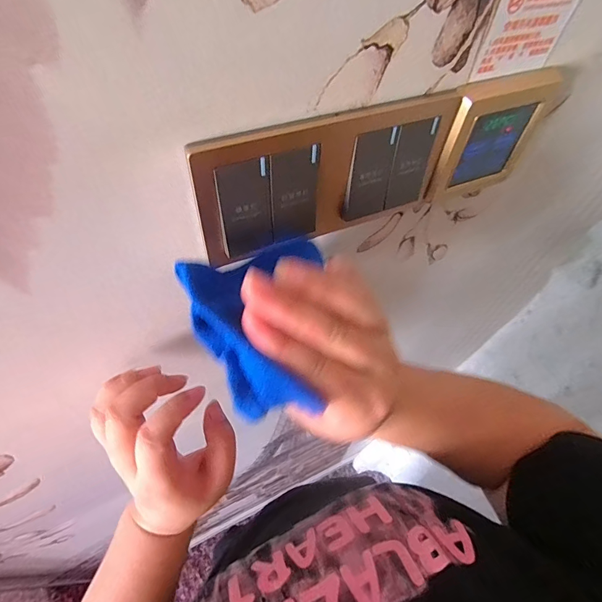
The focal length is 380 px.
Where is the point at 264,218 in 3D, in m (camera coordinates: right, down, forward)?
(-0.022, -0.050, 0.228)

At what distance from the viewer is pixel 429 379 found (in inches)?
11.53

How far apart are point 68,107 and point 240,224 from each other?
0.098 metres

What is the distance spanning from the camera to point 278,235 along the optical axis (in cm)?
24.2

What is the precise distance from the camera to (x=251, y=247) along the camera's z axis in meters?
0.241

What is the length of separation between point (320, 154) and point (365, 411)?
0.469 ft

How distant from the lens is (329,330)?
17.6 centimetres

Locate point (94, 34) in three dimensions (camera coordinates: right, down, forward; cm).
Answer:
(-7.4, -9.5, 13.5)

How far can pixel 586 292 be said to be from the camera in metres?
0.569

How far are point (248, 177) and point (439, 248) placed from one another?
26.6 cm

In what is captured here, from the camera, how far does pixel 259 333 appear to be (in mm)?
165

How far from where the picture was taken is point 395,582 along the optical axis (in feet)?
0.711

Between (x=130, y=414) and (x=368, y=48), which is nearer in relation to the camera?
(x=368, y=48)

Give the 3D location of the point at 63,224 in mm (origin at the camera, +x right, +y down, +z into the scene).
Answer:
(-118, -38, 187)

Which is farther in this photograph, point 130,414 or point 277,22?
point 130,414

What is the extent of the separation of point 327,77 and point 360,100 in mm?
28

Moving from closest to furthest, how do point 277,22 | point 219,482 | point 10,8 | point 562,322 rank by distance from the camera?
point 10,8 → point 277,22 → point 219,482 → point 562,322

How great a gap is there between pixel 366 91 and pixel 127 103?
12.3cm

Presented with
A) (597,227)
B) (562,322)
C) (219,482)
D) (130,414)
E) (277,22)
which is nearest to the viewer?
(277,22)

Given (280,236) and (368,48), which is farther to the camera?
(280,236)

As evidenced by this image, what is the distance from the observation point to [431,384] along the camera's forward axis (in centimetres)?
29.1

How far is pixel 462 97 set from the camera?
23.3 cm

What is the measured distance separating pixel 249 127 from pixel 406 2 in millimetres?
94
